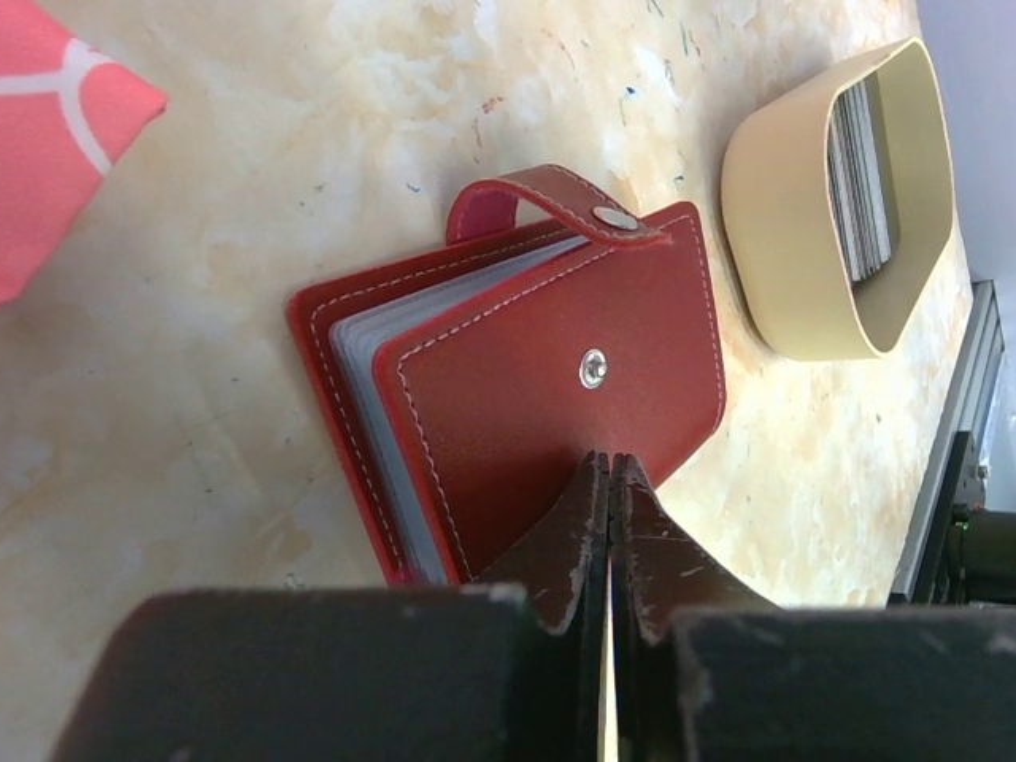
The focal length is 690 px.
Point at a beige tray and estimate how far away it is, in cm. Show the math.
Position in the image: (824, 321)
Edges: (817, 76), (868, 356)
Apparent span = √((868 - 817)² + (356 - 76)²) = 285 px
Actual span ≈ 10.6 cm
Depth = focal length · actual span / apparent span = 690 · 10.6 / 285 = 25.7 cm
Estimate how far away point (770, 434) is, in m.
0.279
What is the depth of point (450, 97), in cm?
15.8
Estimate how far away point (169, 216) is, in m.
0.111
